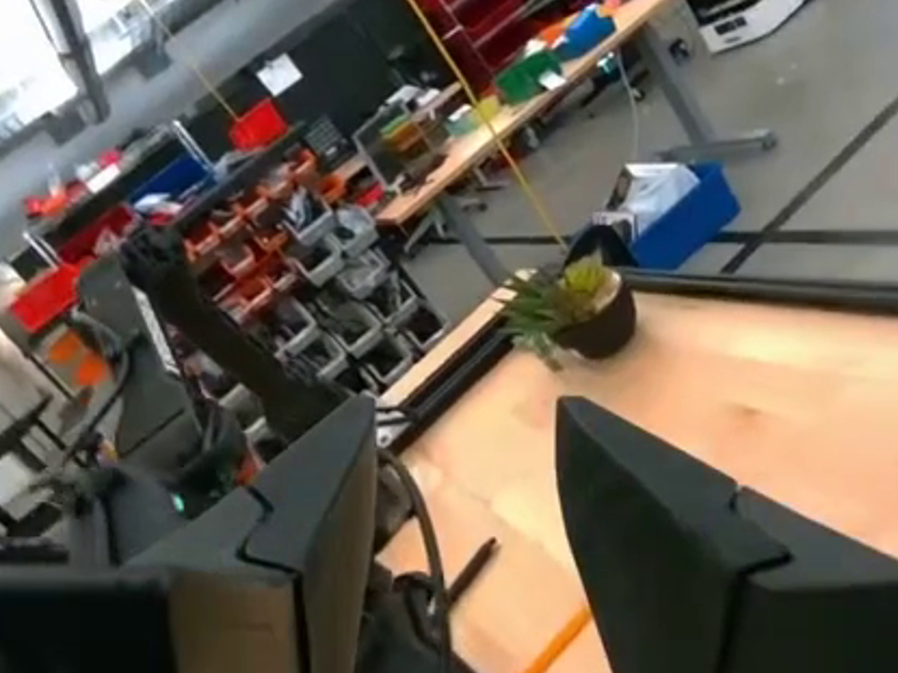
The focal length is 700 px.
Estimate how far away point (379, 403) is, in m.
0.967
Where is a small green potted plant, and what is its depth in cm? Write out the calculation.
Location: (568, 310)
Edge pixels: (558, 273), (582, 357)
Size in pixels = sqrt((582 - 558)^2 + (357 - 273)^2) = 87 px
Physical size: about 9.0 cm
Distance = focal length * physical size / size in pixels = 700 * 9.0 / 87 = 72.4 cm
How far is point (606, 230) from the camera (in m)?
0.915
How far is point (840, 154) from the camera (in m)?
2.423
